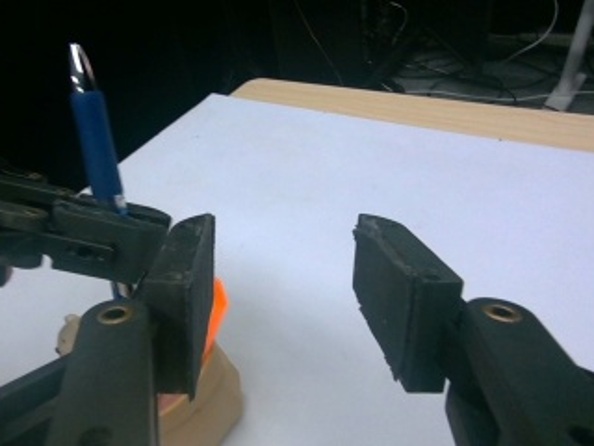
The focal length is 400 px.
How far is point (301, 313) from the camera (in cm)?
30.3
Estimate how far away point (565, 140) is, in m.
0.396
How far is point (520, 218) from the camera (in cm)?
31.7
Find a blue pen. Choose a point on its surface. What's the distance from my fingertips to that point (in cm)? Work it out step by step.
Where the fingertips would meet: pixel (281, 245), depth ~ 11.2 cm
Blue pen: pixel (95, 138), depth ~ 14.6 cm
Forward = object depth - fingertip depth = 14.6 - 11.2 = 3.4 cm
Right of the fingertips ~ -6.5 cm
Down from the fingertips ~ -3.7 cm
Straight-line distance = sqrt(forward**2 + right**2 + down**2) = sqrt(3.4**2 + (-6.5)**2 + (-3.7)**2) = 8.2 cm
